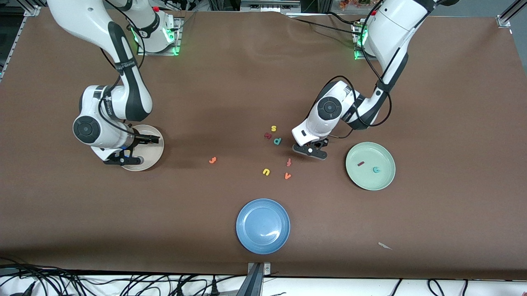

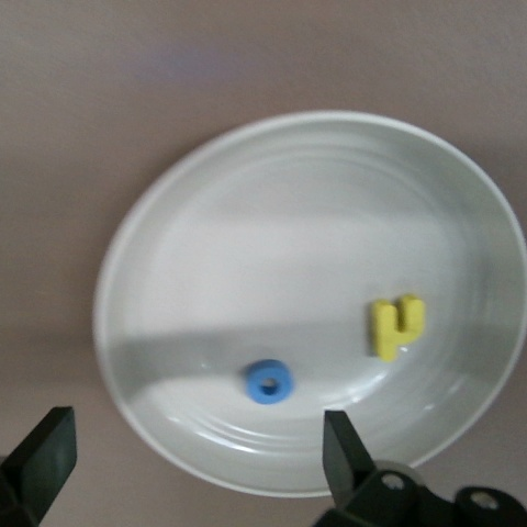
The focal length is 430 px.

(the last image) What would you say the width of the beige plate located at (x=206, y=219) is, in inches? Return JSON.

{"result_in": 7.7}

